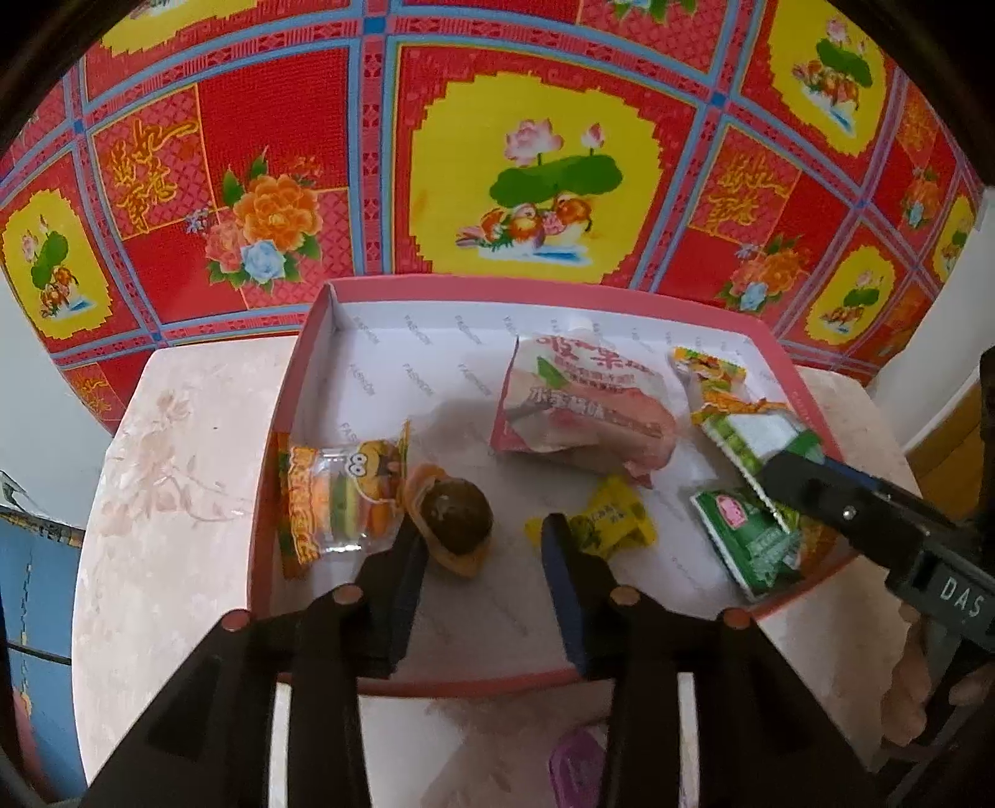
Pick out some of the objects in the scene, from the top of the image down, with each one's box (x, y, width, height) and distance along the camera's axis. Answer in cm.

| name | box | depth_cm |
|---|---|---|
| burger gummy candy package | [491, 332, 186, 155] | 13.5 |
| burger gummy candy package | [284, 423, 125, 148] | 11.6 |
| yellow wrapped candy | [524, 475, 133, 84] | 12.8 |
| brown round nut | [420, 478, 73, 77] | 11.3 |

